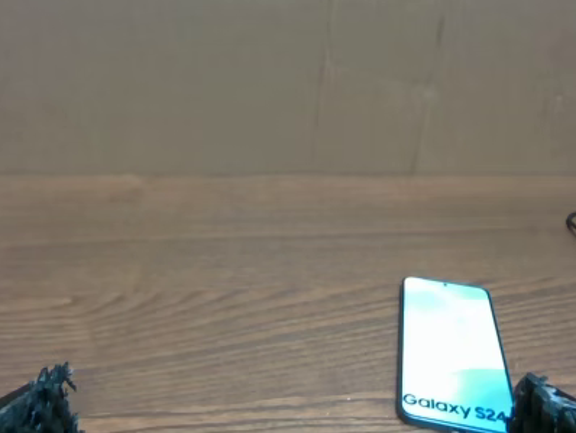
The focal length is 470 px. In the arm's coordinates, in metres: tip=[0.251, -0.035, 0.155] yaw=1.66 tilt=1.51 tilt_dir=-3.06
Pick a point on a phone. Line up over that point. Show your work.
Phone: at (455, 381)
Where the gripper would land: below the picture
Gap right in the picture ≈ 0.123 m
Gap up in the picture ≈ 0.160 m
Picture right, in the arm's axes = (cos(yaw), sin(yaw)) = (cos(1.66), sin(1.66)) = (-0.089, 0.996)
Picture up, in the arm's axes = (-sin(yaw), cos(yaw)) = (-0.996, -0.089)
Move = gap right × picture right + gap up × picture up = 0.123 × (-0.089, 0.996) + 0.160 × (-0.996, -0.089) = (-0.170, 0.108) m
Target = tip + move = (0.251, -0.035) + (-0.170, 0.108) = (0.081, 0.073) m
Distance to move = √((-0.170)² + 0.108²) = 0.201 m
Already lined up (within 0.02 m)? 0.201 ≥ 0.02, so no
